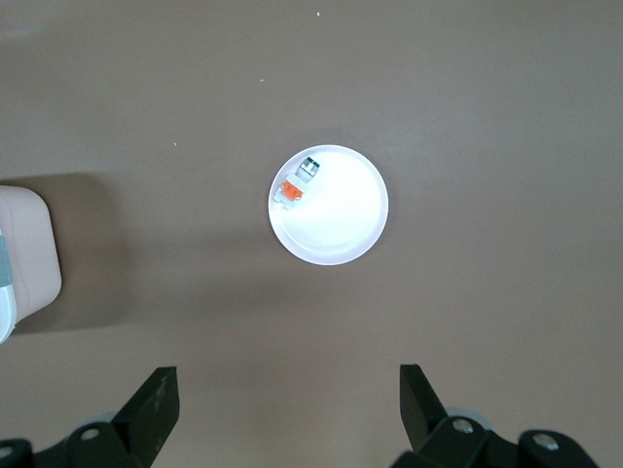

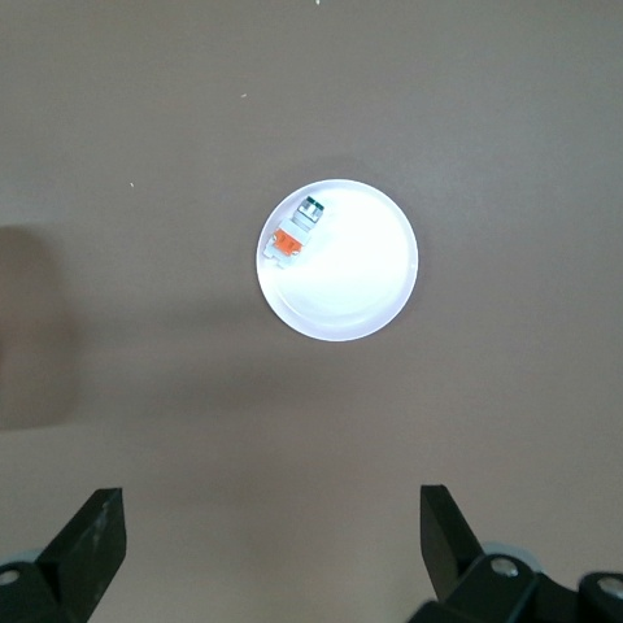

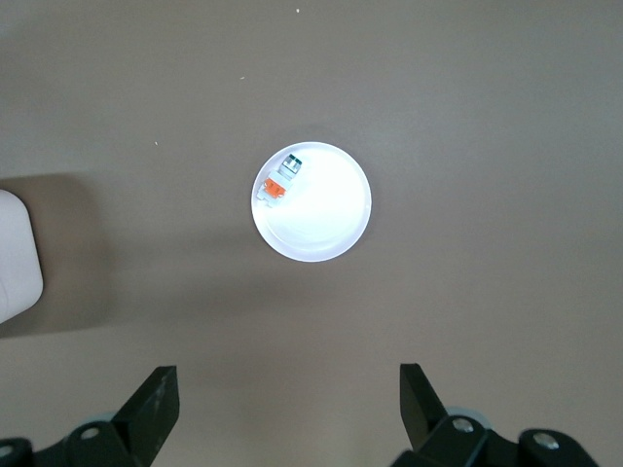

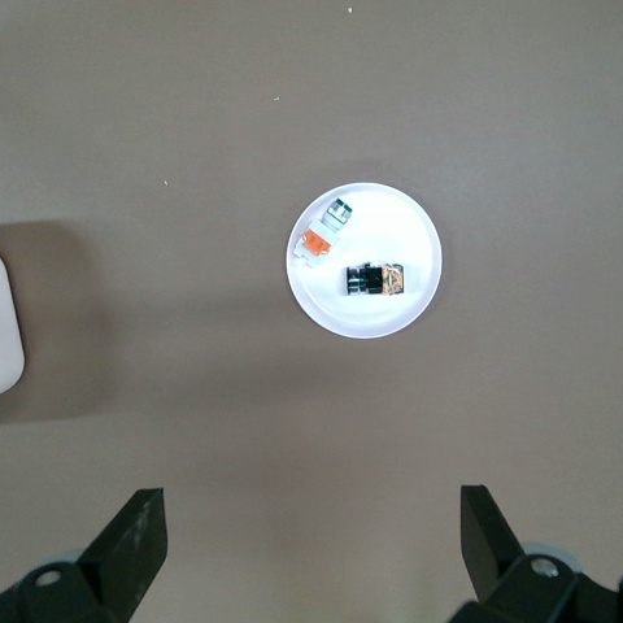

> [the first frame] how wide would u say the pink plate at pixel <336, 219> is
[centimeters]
18.6
